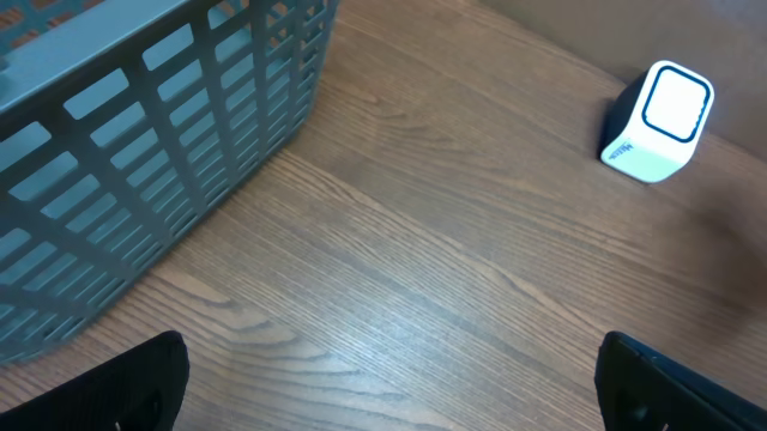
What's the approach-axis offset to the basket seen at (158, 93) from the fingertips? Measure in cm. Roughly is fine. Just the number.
12
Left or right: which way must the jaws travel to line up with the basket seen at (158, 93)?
left
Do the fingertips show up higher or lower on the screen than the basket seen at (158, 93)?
lower
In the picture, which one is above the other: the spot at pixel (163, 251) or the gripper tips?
the spot at pixel (163, 251)
